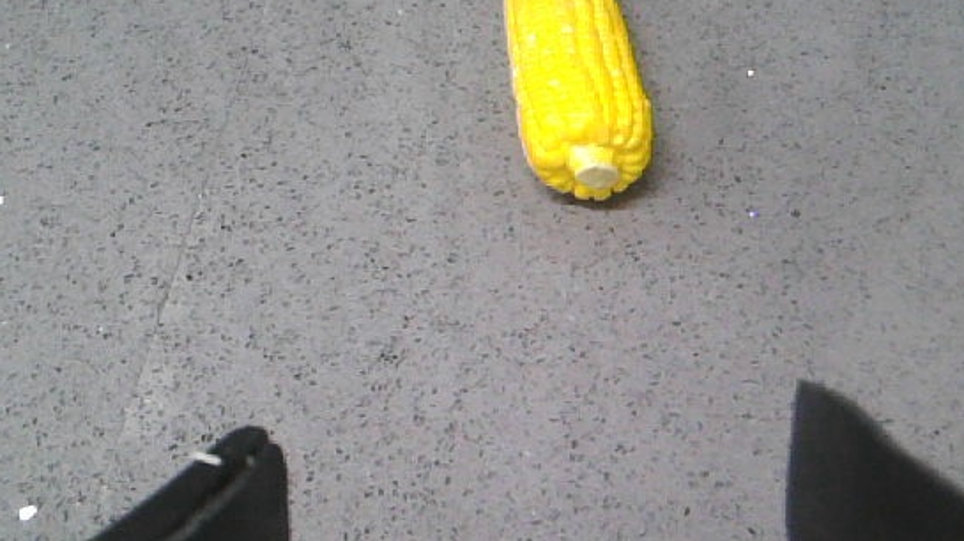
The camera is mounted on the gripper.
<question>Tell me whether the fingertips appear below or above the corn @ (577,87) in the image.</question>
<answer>below</answer>
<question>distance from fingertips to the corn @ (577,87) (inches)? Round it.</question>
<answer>9 inches</answer>
